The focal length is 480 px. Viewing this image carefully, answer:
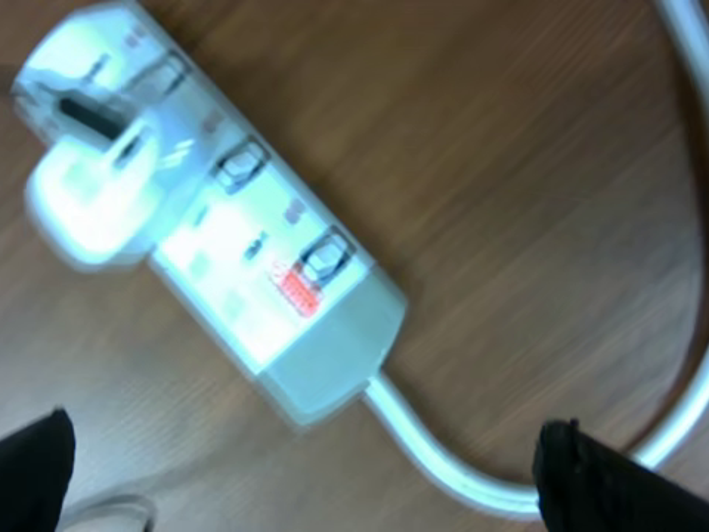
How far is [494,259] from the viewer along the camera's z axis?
219 millimetres

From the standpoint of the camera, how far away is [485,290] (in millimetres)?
219

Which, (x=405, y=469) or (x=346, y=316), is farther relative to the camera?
(x=405, y=469)

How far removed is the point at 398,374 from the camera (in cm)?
21.9

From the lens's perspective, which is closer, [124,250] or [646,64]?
[124,250]

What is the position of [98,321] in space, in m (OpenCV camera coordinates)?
(-0.128, 0.028, 0.227)

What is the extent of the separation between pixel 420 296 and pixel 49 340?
7.30 inches

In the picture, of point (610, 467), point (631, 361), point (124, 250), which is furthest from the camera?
point (631, 361)

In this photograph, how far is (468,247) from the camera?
21.9 centimetres

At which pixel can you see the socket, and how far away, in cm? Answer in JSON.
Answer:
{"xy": [225, 243], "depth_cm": 19.8}

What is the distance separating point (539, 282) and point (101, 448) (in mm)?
222

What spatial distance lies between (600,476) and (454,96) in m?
0.18

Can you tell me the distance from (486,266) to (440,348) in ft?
0.14

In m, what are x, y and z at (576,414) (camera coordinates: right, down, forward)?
(0.095, 0.064, 0.216)

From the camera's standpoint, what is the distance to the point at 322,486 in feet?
0.72

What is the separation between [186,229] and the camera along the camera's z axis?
0.20 m

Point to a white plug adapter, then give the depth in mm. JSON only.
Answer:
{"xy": [98, 210], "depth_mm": 170}

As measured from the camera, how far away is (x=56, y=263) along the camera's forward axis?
22.8 centimetres

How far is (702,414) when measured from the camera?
0.21 metres
